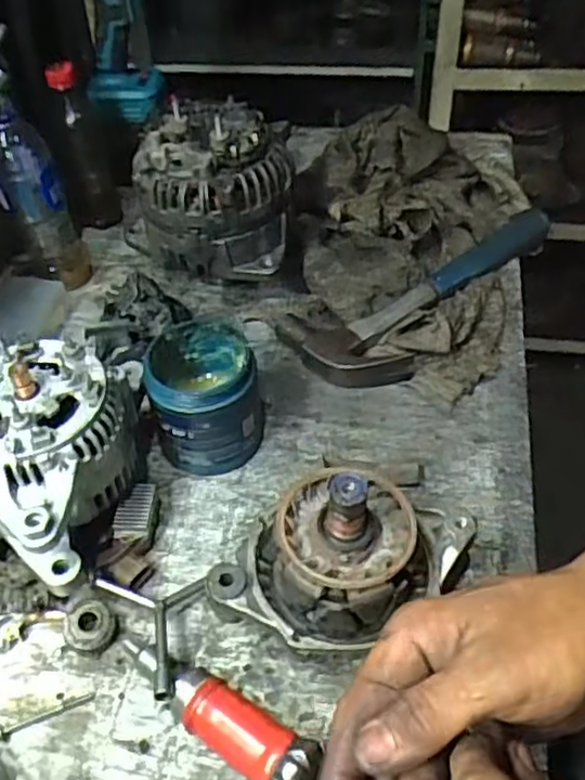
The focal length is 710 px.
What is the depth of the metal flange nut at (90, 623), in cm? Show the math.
Opposite edges: (90, 598), (90, 654)
Physical span ~ 4.0 cm
Span in pixels = 654 - 598 = 56 px
Distance = focal length * physical span / span in pixels = 710 * 4.0 / 56 = 50.7 cm
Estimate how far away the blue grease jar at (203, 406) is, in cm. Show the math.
Opposite edges: (206, 318), (205, 477)
Physical span ~ 13.4 cm
Span in pixels = sqrt((206 - 205)**2 + (477 - 318)**2) = 159 px
Distance = focal length * physical span / span in pixels = 710 * 13.4 / 159 = 59.8 cm
